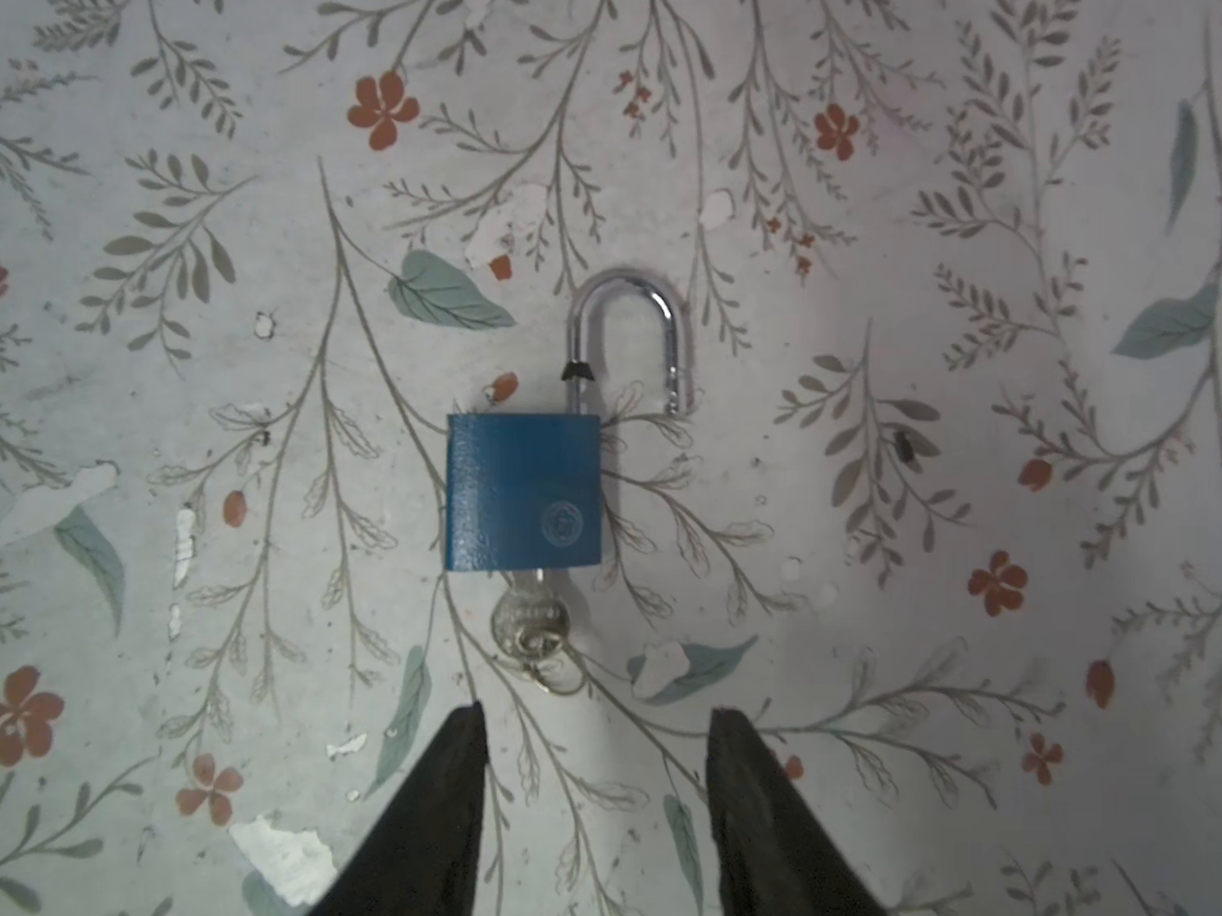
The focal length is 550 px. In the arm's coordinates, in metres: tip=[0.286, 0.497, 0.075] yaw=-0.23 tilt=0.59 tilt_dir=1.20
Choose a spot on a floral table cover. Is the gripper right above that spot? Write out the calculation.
Floral table cover: pixel (71, 357)
Where the gripper would land: (576, 659)
Gap right in the picture ≈ -0.123 m
Gap up in the picture ≈ 0.071 m
Picture right, in the arm's axes = (cos(yaw), sin(yaw)) = (cos(-0.23), sin(-0.23)) = (0.974, -0.228)
Picture up, in the arm's axes = (-sin(yaw), cos(yaw)) = (0.228, 0.974)
Move = gap right × picture right + gap up × picture up = -0.123 × (0.974, -0.228) + 0.071 × (0.228, 0.974) = (-0.104, 0.097) m
New position = tip + move = (0.286, 0.497) + (-0.104, 0.097) = (0.182, 0.594) m
Distance to move = √((-0.104)² + 0.097²) = 0.142 m
Lined up (within 0.02 m)? 0.142 ≥ 0.02, so no
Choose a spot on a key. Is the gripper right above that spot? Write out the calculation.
Key: pixel (531, 622)
Where the gripper would land: (576, 659)
Gap right in the picture ≈ -0.011 m
Gap up in the picture ≈ 0.009 m
Picture right, in the arm's axes = (cos(yaw), sin(yaw)) = (cos(-0.23), sin(-0.23)) = (0.974, -0.228)
Picture up, in the arm's axes = (-sin(yaw), cos(yaw)) = (0.228, 0.974)
Move = gap right × picture right + gap up × picture up = -0.011 × (0.974, -0.228) + 0.009 × (0.228, 0.974) = (-0.009, 0.011) m
New position = tip + move = (0.286, 0.497) + (-0.009, 0.011) = (0.277, 0.508) m
Distance to move = √((-0.009)² + 0.011²) = 0.014 m
Lined up (within 0.02 m)? 0.014 < 0.02, so yes
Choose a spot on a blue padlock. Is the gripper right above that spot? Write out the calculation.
Blue padlock: pixel (524, 495)
Where the gripper would land: (576, 659)
Gap right in the picture ≈ -0.012 m
Gap up in the picture ≈ 0.039 m
Picture right, in the arm's axes = (cos(yaw), sin(yaw)) = (cos(-0.23), sin(-0.23)) = (0.974, -0.228)
Picture up, in the arm's axes = (-sin(yaw), cos(yaw)) = (0.228, 0.974)
Move = gap right × picture right + gap up × picture up = -0.012 × (0.974, -0.228) + 0.039 × (0.228, 0.974) = (-0.003, 0.041) m
New position = tip + move = (0.286, 0.497) + (-0.003, 0.041) = (0.283, 0.538) m
Distance to move = √((-0.003)² + 0.041²) = 0.041 m
Lined up (within 0.02 m)? 0.041 ≥ 0.02, so no
